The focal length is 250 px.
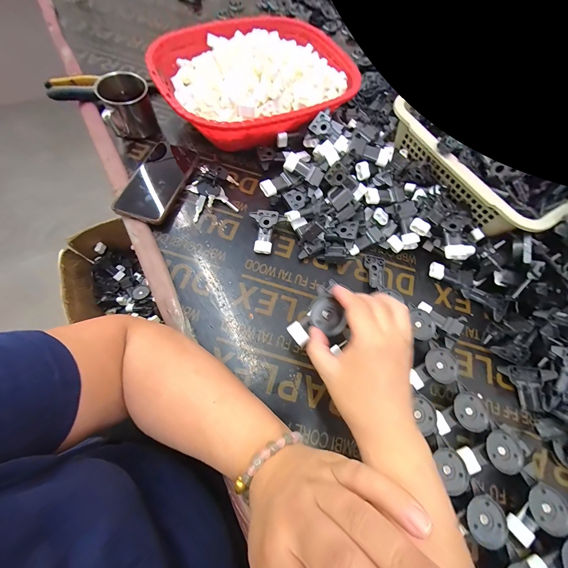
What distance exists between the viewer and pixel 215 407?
23.9cm

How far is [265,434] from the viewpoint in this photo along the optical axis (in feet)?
0.729

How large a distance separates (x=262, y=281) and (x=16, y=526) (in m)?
0.302

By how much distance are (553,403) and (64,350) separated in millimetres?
570

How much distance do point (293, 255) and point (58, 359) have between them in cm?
30.3

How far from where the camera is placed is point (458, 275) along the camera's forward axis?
1.311ft

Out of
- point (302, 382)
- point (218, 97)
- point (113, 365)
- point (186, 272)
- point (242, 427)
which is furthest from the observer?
point (218, 97)

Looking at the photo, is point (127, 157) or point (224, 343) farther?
point (127, 157)

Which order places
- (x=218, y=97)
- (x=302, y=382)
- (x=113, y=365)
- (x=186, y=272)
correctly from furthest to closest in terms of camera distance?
(x=218, y=97) > (x=186, y=272) > (x=302, y=382) > (x=113, y=365)

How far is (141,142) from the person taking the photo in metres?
0.456

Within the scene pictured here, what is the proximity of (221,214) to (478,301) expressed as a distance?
0.438m

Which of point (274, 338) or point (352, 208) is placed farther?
point (352, 208)

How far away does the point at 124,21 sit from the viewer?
1.931 ft

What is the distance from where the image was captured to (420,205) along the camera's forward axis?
0.394 meters

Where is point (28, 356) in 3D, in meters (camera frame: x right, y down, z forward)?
(-0.206, 0.059, 0.203)

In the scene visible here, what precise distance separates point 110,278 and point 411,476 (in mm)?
711

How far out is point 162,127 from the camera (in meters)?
0.484

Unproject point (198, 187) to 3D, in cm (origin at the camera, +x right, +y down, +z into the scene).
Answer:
(-14.3, -16.2, 42.1)

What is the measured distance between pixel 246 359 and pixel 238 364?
0.012m

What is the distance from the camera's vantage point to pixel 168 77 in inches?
17.34

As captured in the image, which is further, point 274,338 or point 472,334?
point 472,334

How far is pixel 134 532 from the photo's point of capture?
19.8cm

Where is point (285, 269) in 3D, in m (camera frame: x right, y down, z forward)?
(0.002, -0.022, 0.393)
